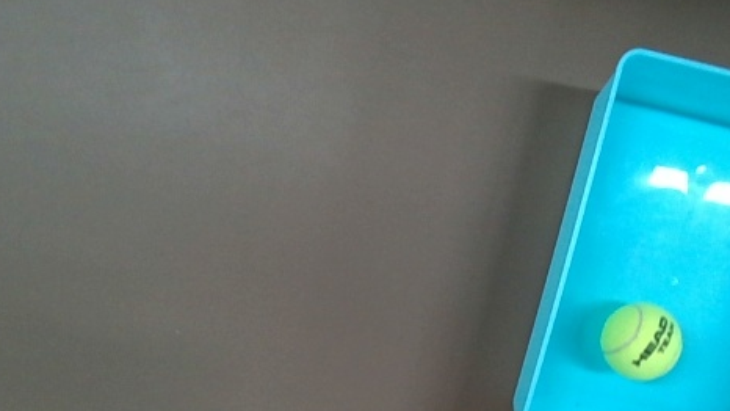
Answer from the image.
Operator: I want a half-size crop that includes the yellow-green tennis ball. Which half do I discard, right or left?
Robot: left
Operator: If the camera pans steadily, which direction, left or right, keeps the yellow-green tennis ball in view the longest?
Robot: right
